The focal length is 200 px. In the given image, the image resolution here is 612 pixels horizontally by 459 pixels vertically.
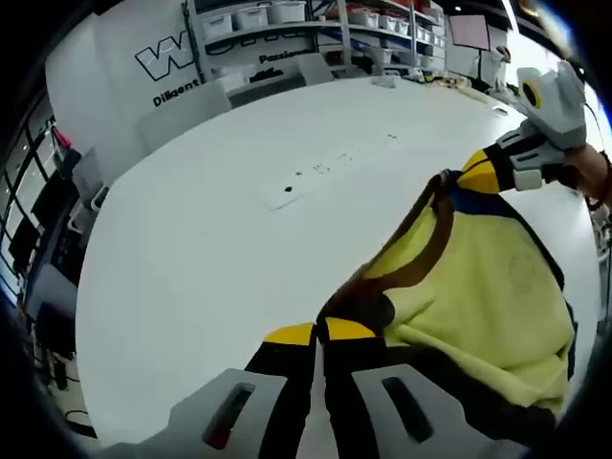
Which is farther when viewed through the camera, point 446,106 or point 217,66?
point 217,66

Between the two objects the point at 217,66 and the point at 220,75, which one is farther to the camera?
the point at 217,66

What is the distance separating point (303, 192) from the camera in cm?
24.9

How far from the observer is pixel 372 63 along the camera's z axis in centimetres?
177.5

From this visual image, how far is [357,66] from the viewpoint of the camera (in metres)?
1.77

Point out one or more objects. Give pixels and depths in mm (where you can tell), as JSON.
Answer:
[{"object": "yellow garment", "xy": [478, 287]}, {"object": "white table", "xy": [220, 239], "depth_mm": 217}]

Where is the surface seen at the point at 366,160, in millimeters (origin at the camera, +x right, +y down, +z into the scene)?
(83, -102, 280)

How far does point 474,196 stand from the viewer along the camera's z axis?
15.8cm

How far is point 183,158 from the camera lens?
15.89 inches

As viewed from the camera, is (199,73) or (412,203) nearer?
(412,203)

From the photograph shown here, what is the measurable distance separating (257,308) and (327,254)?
0.263ft

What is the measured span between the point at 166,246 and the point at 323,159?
25.8cm

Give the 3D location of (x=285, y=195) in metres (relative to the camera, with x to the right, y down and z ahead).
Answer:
(-0.031, -0.042, 0.249)

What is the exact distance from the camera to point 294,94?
2.072 ft

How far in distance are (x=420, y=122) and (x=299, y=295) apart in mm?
446

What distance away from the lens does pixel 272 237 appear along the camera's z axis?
8.25 inches

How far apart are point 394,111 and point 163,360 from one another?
0.63 m

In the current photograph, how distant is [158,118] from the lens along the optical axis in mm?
568
